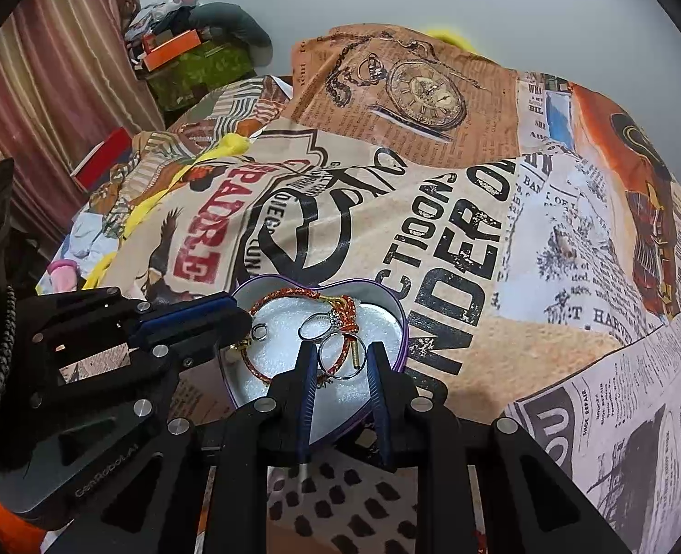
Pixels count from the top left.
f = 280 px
<question>Can you tell how far the purple-rimmed heart-shaped tin located at 394,317 is from the camera, in millimetres? Digits only.</question>
<answer>136</answer>
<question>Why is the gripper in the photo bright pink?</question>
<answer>The gripper isn't bright pink; it is mostly black.</answer>
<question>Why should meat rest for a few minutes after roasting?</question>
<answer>Resting helps the meat hold on to its juices when it is cut.</answer>
<question>Which is closer to the camera if you compare the spot at pixel 509,384 and the newspaper-print bedspread located at 506,262?</question>
<answer>spot at pixel 509,384</answer>
<question>Determine whether the spot at pixel 152,399 is positioned at a distance of less than 120mm from the camera. Reply YES or NO.</question>
<answer>YES</answer>
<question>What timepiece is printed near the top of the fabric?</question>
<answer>A pocket watch with a chain is printed there.</answer>
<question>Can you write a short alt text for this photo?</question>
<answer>A robotic gripper reaches toward rings and a red cord in a small open container on a printed cloth.</answer>
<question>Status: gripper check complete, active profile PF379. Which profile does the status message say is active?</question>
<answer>The active profile is PF379.</answer>
